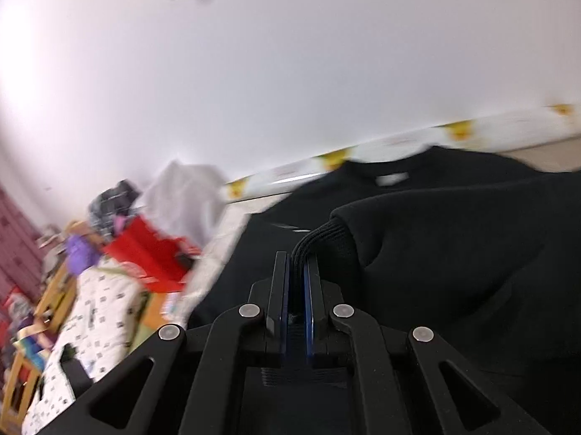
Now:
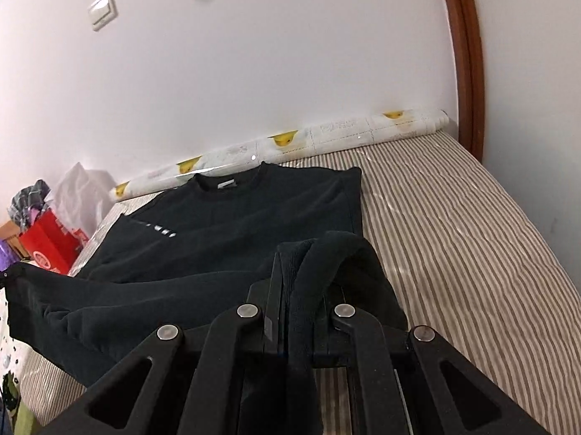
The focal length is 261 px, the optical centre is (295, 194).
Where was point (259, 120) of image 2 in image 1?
[427, 105]
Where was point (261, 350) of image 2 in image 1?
on the gripper
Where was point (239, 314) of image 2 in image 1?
on the gripper
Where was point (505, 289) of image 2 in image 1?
out of view
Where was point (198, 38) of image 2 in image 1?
out of view
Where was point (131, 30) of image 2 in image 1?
out of view
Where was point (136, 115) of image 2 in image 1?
[253, 98]
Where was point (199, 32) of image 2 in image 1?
out of view
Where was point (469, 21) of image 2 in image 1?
out of view
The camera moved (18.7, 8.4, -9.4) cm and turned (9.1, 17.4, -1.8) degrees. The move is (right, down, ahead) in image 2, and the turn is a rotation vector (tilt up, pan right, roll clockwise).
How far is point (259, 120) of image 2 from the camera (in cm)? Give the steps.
In image 1: (427, 105)
Lens distortion: too large to triangulate
Depth ~ 56.4 cm
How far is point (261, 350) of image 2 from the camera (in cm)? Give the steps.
In image 1: it moves with the camera, so can't triangulate
Depth ~ 6.7 cm
